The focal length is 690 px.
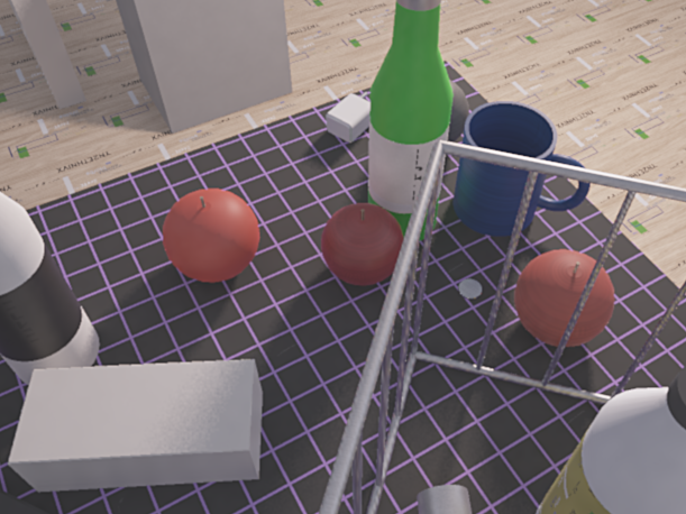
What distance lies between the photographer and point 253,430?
0.448 m

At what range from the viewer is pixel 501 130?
58.8 cm

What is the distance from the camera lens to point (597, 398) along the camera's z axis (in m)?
0.488

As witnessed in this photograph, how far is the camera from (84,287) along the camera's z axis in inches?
22.29

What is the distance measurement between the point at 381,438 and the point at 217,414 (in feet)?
0.369

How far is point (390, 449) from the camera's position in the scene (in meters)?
0.469

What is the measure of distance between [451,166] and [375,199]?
11.8cm

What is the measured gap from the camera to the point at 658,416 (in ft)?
0.962

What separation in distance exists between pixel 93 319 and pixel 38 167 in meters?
1.532

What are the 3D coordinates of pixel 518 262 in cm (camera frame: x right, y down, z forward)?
(14.8, 0.4, 57.3)

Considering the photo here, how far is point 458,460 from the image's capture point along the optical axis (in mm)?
470

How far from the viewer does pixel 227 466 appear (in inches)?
17.54

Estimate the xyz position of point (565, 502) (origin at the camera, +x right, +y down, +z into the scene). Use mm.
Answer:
(122, 134, 370)

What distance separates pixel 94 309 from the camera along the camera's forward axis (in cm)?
55.3

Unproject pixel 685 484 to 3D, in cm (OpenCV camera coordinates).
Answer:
(15.0, 10.0, 29.3)
